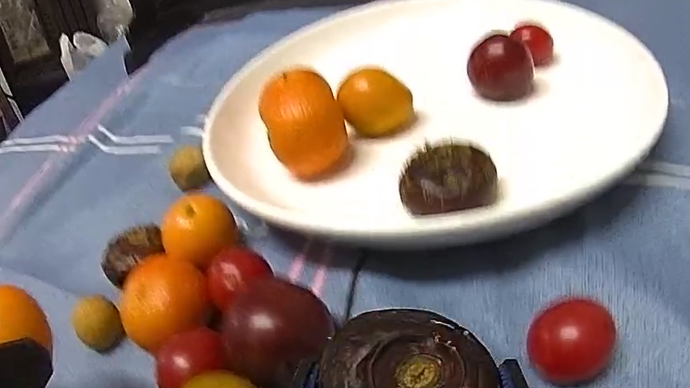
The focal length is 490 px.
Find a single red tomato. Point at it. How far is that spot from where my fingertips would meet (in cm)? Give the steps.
Where the fingertips would meet: pixel (414, 383), depth ≈ 12.9 cm
Single red tomato: pixel (571, 341), depth ≈ 14.7 cm
Ahead = object depth - fingertip depth = 14.7 - 12.9 = 1.8 cm
Right of the fingertips ≈ 4.9 cm
Down from the fingertips ≈ -0.7 cm
Straight-line distance = √(ahead² + right² + down²) = √(1.8² + 4.9² + (-0.7)²) = 5.3 cm
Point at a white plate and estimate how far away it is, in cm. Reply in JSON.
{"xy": [614, 97], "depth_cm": 24.6}
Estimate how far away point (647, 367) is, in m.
0.155
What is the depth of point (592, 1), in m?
0.384
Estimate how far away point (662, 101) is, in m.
0.207
